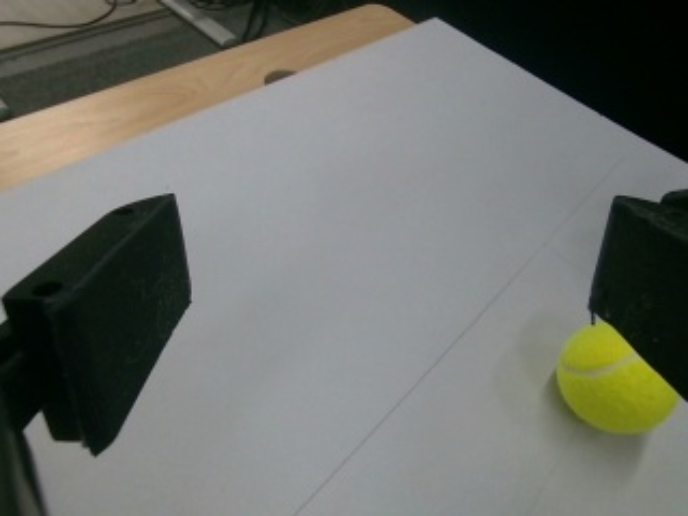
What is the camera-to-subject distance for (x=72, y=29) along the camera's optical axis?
1.672 m

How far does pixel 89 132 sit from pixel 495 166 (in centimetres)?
37.5

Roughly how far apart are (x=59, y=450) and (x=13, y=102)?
5.007 ft

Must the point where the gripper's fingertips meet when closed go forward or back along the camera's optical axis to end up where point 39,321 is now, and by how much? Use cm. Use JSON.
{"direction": "back", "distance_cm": 4.6}

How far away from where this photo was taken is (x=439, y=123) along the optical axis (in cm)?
47.6

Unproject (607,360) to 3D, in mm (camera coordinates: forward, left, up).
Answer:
(260, -151, -58)

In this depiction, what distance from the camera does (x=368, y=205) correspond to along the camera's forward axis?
384mm

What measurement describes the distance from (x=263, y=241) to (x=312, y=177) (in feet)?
0.269

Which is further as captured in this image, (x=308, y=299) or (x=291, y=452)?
(x=308, y=299)

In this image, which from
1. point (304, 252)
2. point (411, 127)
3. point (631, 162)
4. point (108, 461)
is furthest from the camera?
point (631, 162)

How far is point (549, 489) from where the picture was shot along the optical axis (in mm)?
265

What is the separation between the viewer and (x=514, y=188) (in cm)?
43.4

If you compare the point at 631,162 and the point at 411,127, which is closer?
the point at 411,127

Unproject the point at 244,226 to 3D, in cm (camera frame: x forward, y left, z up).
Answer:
(34.7, 7.3, 2.3)

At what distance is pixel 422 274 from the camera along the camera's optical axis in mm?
349

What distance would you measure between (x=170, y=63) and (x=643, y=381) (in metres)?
1.751

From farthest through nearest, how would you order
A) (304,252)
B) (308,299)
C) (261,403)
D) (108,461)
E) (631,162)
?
1. (631,162)
2. (304,252)
3. (308,299)
4. (261,403)
5. (108,461)

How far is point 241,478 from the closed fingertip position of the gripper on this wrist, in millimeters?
190

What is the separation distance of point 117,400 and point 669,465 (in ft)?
1.119

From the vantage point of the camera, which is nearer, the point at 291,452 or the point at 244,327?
the point at 291,452

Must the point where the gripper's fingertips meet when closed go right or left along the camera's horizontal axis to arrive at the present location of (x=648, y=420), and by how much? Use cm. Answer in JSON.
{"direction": "right", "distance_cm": 16.2}

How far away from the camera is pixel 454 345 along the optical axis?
315 millimetres

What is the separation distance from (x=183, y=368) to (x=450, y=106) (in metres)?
0.384

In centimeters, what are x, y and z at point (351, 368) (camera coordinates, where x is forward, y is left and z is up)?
(29.2, -0.5, -6.9)

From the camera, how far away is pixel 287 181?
1.256ft

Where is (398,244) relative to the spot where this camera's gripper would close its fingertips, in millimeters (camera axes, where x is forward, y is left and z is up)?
(256, -34, 6)

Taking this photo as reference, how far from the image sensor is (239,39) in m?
1.764
